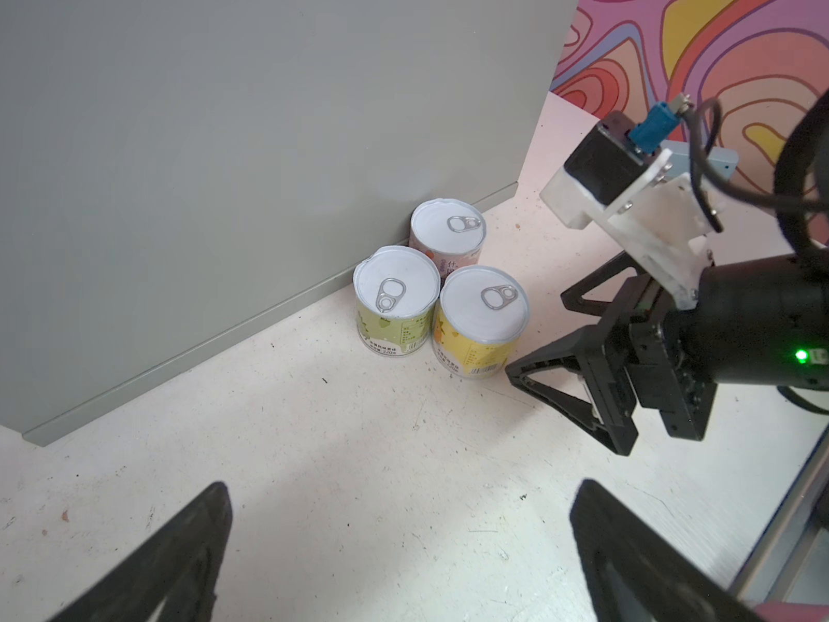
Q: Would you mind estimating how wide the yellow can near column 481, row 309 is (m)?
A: 0.068m
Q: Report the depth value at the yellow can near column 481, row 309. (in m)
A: 0.286m
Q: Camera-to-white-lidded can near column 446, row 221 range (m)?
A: 0.343m
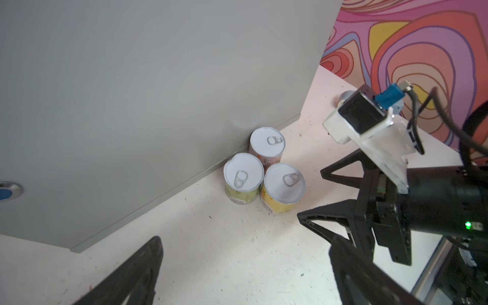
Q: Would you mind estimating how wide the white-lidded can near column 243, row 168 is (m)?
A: 0.070m
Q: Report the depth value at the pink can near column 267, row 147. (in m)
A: 0.348m
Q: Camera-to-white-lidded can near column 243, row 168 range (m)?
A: 0.318m
